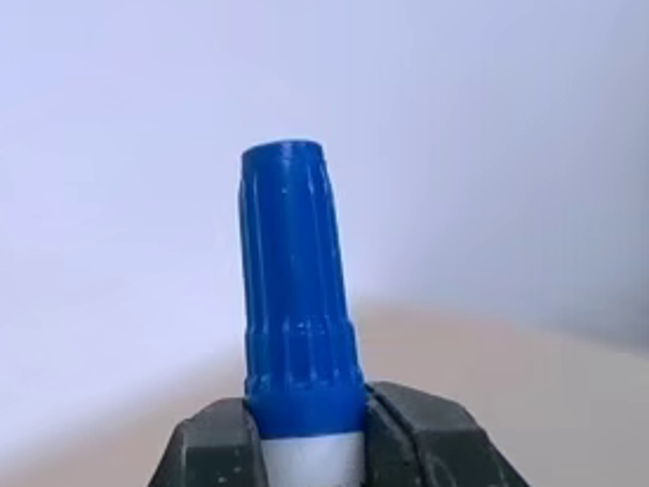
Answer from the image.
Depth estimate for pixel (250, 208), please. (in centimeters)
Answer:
Approx. 10.2 cm
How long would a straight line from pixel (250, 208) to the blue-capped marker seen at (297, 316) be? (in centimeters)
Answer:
Approx. 1.4 cm
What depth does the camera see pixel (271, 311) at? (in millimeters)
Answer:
Approx. 97 mm
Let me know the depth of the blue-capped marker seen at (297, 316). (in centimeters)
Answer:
Approx. 9.6 cm
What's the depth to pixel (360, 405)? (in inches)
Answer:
Approx. 3.7 in
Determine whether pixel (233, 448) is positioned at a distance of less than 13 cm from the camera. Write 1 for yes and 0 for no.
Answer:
1
